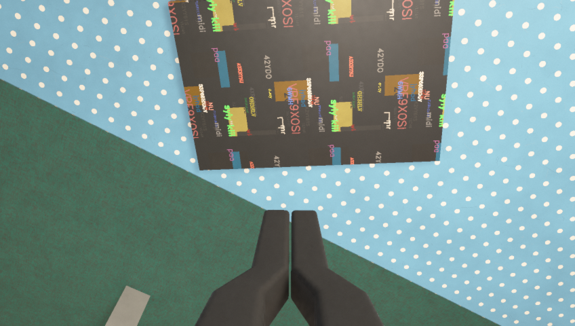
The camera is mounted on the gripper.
Question: Checking: how far is the book seen at <313, 80> from my camera right now?
Answer: 41.8 centimeters

Question: Which is the far one, point <561, 19> or point <228, 176>?
Answer: Point <228, 176>

Question: Is point <438, 39> or point <130, 317> the nearer one?
Answer: Point <438, 39>

